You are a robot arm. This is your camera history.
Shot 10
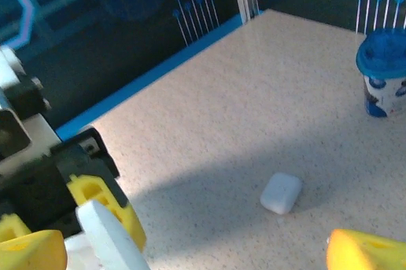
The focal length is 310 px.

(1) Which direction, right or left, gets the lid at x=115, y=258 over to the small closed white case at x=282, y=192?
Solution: right
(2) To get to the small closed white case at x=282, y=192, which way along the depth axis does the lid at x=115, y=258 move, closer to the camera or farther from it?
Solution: farther
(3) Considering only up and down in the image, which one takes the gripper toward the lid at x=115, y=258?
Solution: down
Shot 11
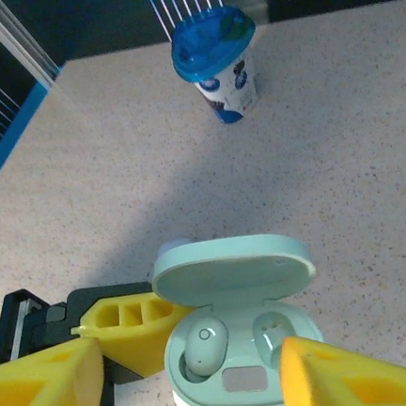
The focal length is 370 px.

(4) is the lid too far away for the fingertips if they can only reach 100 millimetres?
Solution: No
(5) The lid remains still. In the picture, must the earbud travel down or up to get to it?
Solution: up
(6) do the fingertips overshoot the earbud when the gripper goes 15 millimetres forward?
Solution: No
